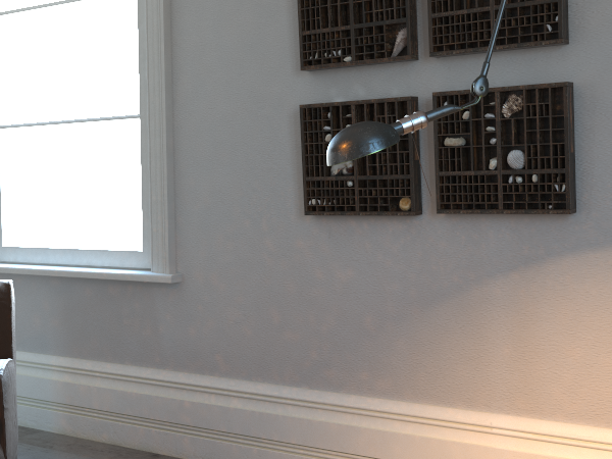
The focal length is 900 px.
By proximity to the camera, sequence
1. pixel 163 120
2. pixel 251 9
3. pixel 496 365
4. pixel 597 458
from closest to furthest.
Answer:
pixel 597 458 < pixel 496 365 < pixel 251 9 < pixel 163 120

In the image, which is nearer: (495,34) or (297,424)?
(495,34)

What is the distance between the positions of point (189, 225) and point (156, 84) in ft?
2.04

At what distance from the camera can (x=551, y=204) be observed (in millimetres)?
2905

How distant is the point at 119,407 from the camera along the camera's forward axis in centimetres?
403

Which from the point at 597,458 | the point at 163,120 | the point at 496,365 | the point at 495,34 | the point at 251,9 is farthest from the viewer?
the point at 163,120

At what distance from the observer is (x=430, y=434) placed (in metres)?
3.18

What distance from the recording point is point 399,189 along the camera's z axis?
124 inches

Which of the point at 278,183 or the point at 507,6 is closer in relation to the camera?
the point at 507,6

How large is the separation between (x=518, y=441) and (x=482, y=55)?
1.29 m

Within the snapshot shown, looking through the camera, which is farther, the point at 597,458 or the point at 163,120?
the point at 163,120

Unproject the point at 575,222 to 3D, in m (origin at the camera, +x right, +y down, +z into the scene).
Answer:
(0.86, -0.02, 2.88)

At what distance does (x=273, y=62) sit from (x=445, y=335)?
4.07ft

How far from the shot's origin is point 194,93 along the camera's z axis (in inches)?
148

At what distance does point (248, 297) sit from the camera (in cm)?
364

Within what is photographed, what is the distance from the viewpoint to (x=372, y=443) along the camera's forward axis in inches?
130

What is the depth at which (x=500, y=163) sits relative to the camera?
2.94 meters

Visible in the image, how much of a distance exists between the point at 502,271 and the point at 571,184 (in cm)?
39

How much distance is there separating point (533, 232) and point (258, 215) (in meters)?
1.14

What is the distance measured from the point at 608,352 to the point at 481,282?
47 centimetres

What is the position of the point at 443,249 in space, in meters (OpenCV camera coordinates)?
(0.48, 0.07, 3.15)

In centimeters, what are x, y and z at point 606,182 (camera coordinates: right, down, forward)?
(94, -15, 282)

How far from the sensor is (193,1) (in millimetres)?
3736
